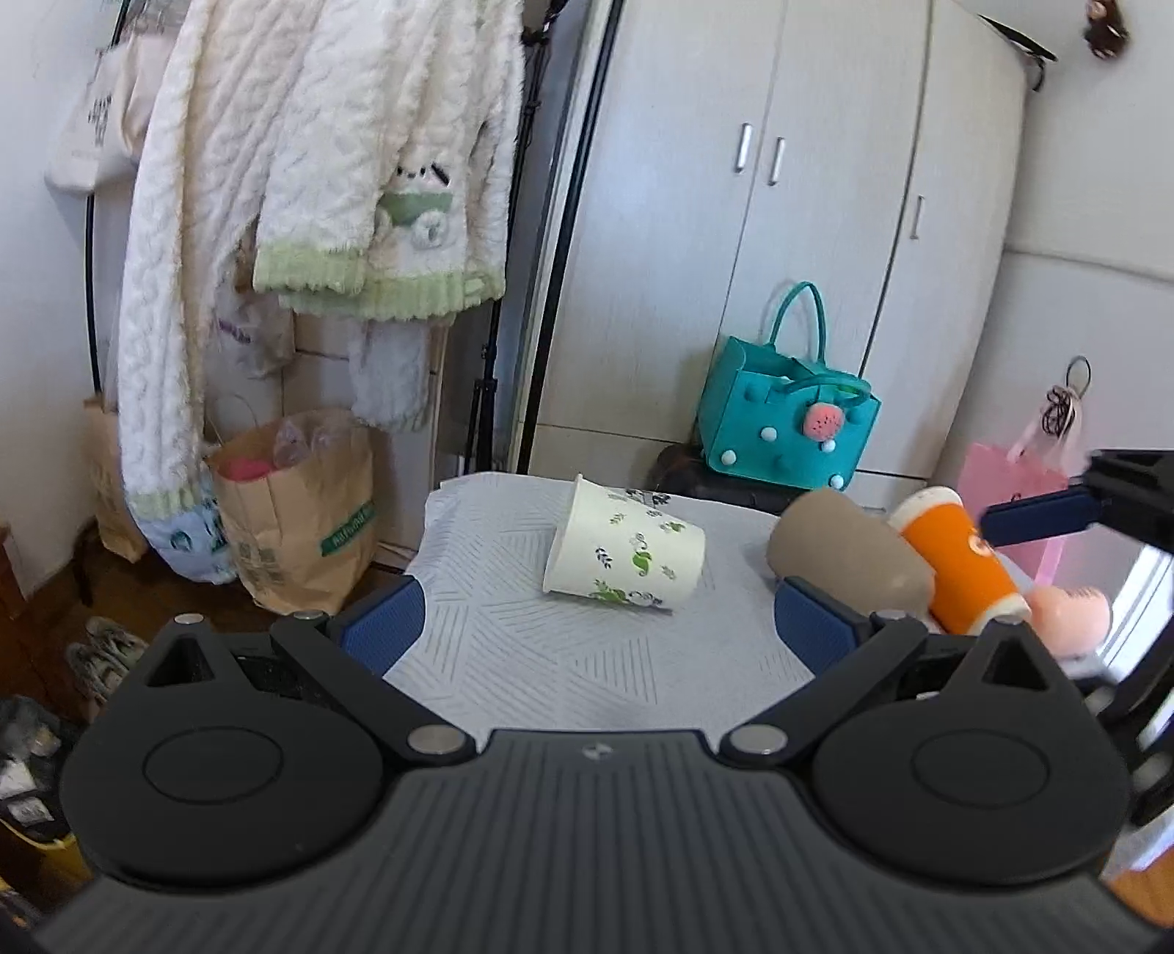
1. Before I do anything, I need to know how wide the floral paper cup at (624, 551) is.
(A) 14.8 centimeters
(B) 8.3 centimeters
B
2. Estimate depth: the floral paper cup at (624, 551).
(A) 28.3 centimeters
(B) 48.5 centimeters
A
3. What's the range from the camera to the table at (588, 661)?
(A) 49.4 centimeters
(B) 26.2 centimeters
B
